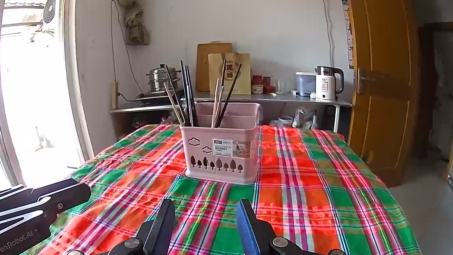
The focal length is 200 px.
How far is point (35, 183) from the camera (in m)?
1.71
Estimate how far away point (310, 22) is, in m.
1.23
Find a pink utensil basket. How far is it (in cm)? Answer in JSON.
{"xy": [224, 153], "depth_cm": 36.8}
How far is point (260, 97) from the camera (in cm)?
127.0
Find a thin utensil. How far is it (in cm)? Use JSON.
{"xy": [218, 122], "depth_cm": 38.6}
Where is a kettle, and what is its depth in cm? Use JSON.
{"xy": [326, 80], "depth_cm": 103.8}
